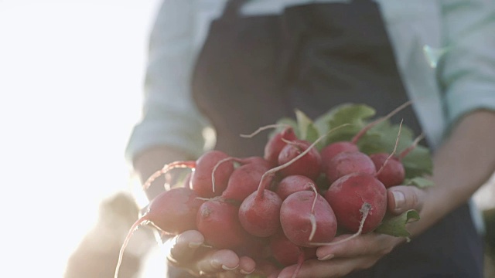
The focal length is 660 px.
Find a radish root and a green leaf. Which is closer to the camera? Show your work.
Radish root: at (291, 161), depth ~ 50.5 cm
Green leaf: at (343, 118), depth ~ 66.3 cm
Compare the depths: 50.5 < 66.3
Closer to the camera: radish root
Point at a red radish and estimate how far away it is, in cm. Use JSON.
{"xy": [267, 201], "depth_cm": 49.7}
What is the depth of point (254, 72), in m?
0.806
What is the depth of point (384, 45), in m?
0.769
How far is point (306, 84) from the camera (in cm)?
78.0
